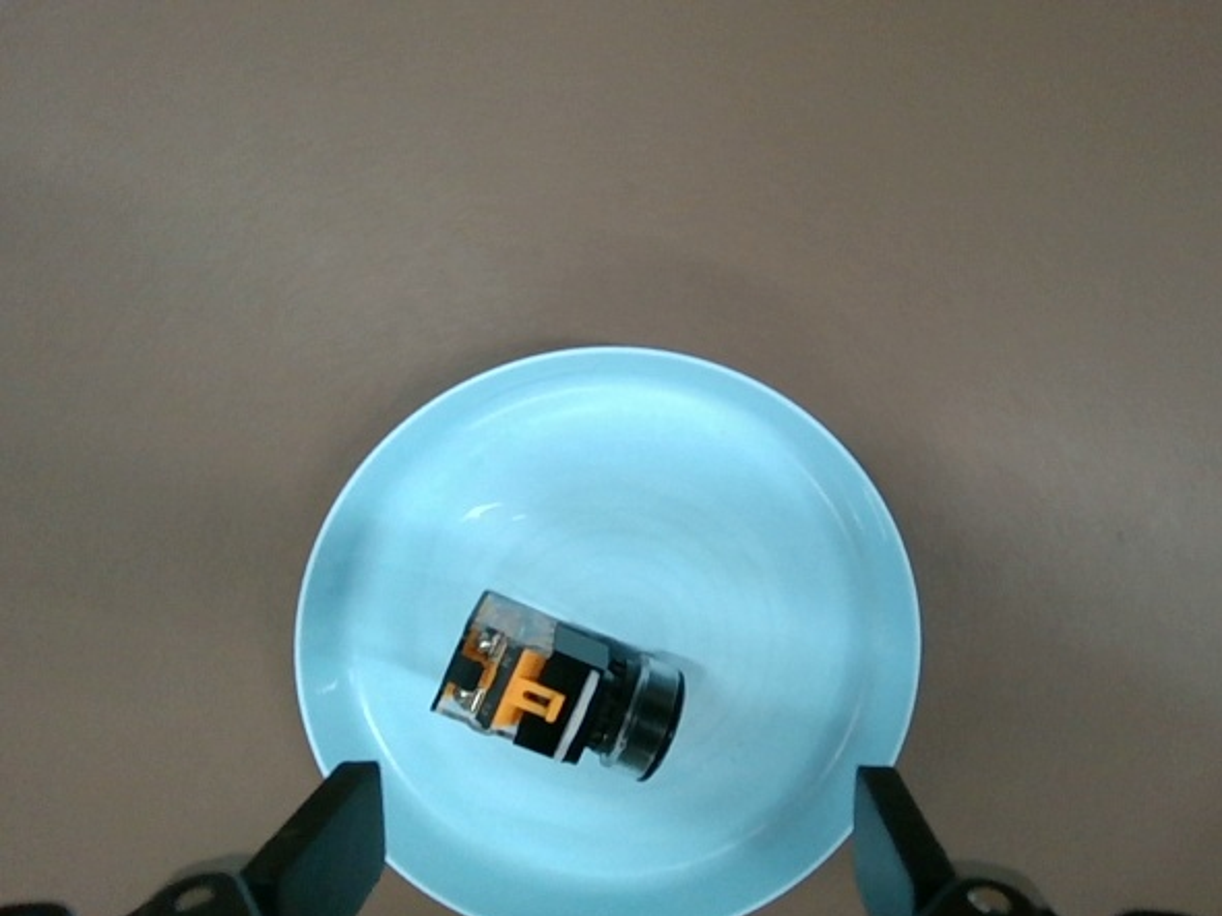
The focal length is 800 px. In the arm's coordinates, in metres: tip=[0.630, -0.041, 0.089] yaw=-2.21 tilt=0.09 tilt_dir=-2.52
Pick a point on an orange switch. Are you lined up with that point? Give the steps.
Orange switch: pixel (557, 704)
Where the gripper would land: (613, 702)
Gap right in the picture ≈ -0.016 m
Gap up in the picture ≈ 0.001 m
Picture right, in the arm's axes = (cos(yaw), sin(yaw)) = (cos(-2.21), sin(-2.21)) = (-0.597, -0.803)
Picture up, in the arm's axes = (-sin(yaw), cos(yaw)) = (0.803, -0.597)
Move = gap right * picture right + gap up * picture up = -0.016 * (-0.597, -0.803) + 0.001 * (0.803, -0.597) = (0.010, 0.012) m
Target = tip + move = (0.630, -0.041) + (0.010, 0.012) = (0.640, -0.029) m
Length of the move = sqrt(0.010^2 + 0.012^2) = 0.016 m
Lined up (within 0.02 m)? 0.016 < 0.02, so yes
